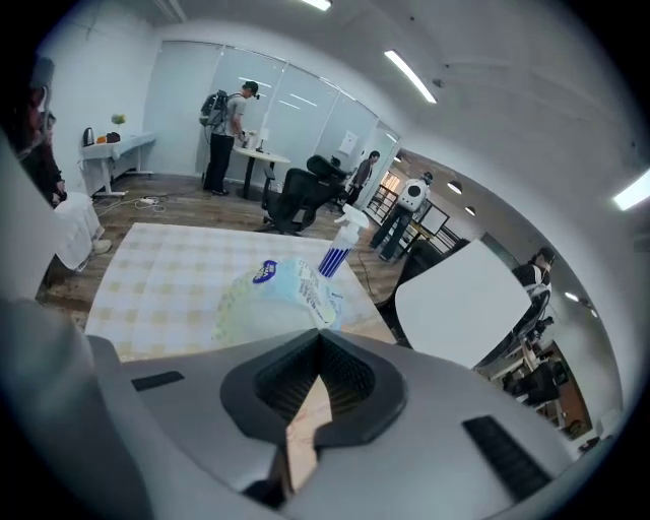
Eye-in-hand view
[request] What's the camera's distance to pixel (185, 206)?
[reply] around 155.2 cm
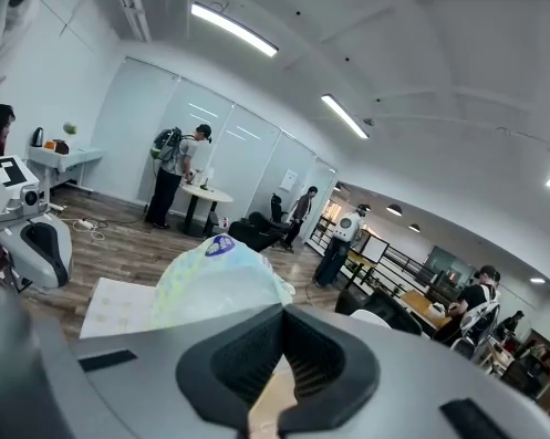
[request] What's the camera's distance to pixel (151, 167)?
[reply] around 256.3 cm
